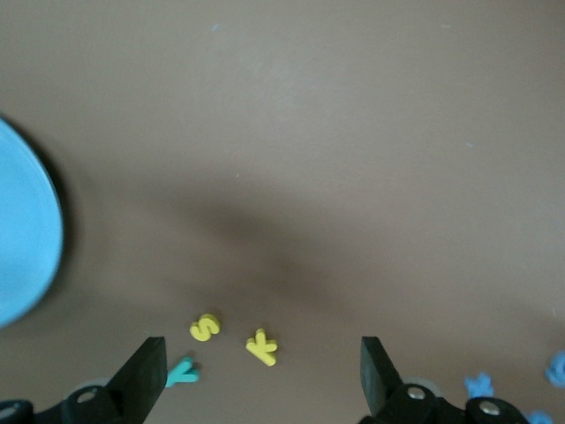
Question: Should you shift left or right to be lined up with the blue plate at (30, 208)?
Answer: Left.

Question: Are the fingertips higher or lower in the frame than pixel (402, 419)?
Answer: Higher.

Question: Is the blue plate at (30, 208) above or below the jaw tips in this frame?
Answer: Above.

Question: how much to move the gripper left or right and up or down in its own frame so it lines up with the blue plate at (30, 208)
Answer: Left by 0.203 metres, then up by 0.058 metres.

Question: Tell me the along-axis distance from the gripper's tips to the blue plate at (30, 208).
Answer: 0.124 metres.

